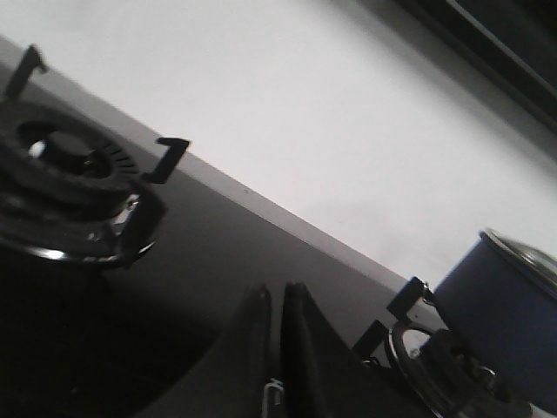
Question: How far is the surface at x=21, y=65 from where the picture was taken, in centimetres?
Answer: 36.3 centimetres

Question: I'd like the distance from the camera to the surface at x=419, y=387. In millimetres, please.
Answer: 377 millimetres

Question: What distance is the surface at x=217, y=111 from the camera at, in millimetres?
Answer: 563 millimetres

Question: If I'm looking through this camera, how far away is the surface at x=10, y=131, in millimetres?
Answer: 294 millimetres

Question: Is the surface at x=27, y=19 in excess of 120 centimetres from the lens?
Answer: no

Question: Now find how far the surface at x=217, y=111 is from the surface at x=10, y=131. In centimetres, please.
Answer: 29.4 centimetres

